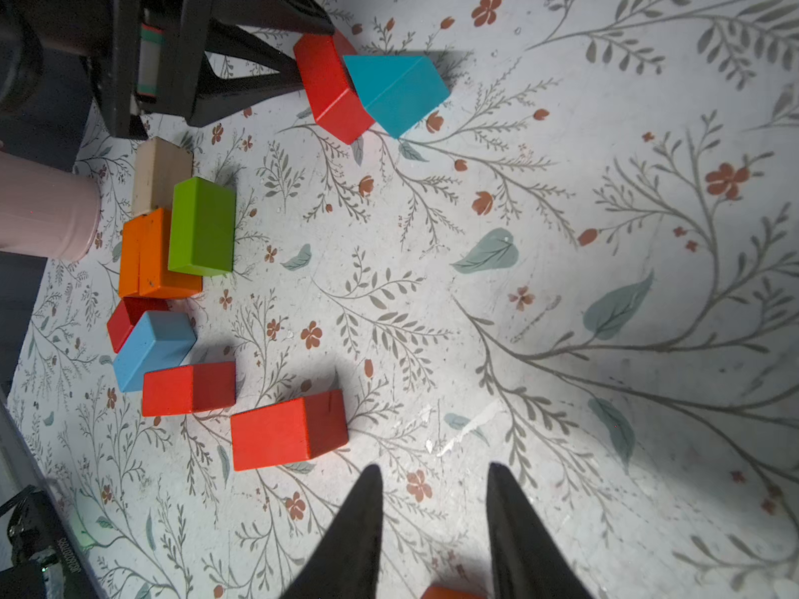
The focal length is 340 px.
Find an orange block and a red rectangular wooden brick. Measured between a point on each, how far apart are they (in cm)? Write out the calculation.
Orange block: pixel (129, 283), depth ≈ 26.2 cm
Red rectangular wooden brick: pixel (288, 431), depth ≈ 17.3 cm
Offset in the image plane ≈ 18.0 cm
Depth offset = 26.2 - 17.3 = 8.9 cm
Distance = √(offset in the image plane² + depth offset²) = √(18.0² + 8.9²) = 20.1 cm
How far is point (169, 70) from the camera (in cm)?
14.6
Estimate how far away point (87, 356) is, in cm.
34.3
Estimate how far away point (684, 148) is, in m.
0.135
